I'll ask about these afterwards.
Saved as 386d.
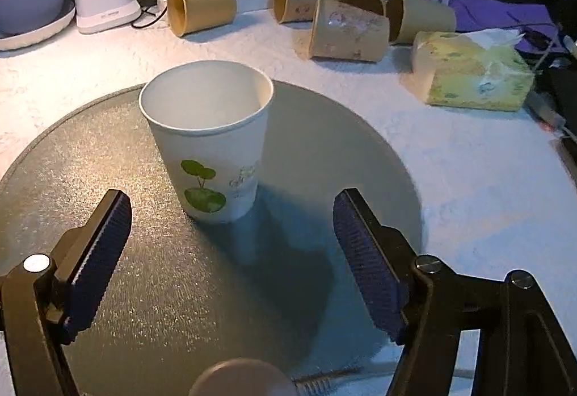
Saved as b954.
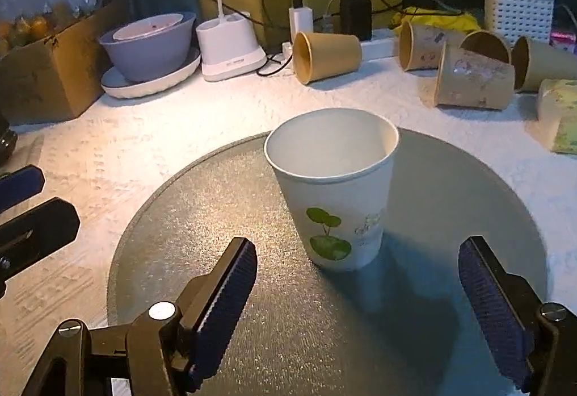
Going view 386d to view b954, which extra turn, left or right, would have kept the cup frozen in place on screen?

right

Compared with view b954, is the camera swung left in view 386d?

no

